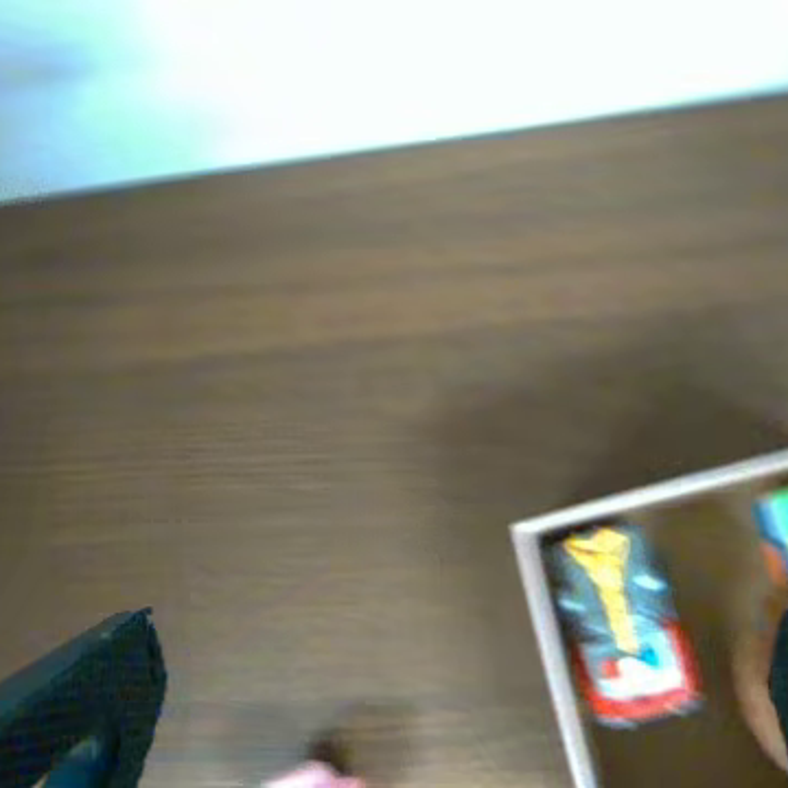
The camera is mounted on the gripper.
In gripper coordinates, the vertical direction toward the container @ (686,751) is down.
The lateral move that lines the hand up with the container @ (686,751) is 12 cm to the right.
